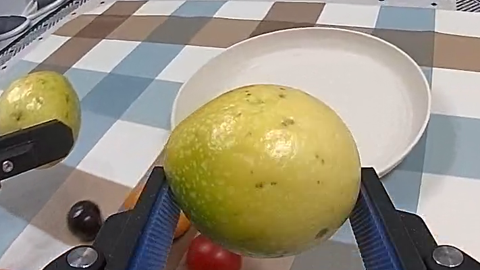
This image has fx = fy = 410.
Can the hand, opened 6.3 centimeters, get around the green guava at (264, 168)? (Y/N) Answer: Y
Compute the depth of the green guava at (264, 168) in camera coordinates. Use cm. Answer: Somewhere near 9.1 centimeters.
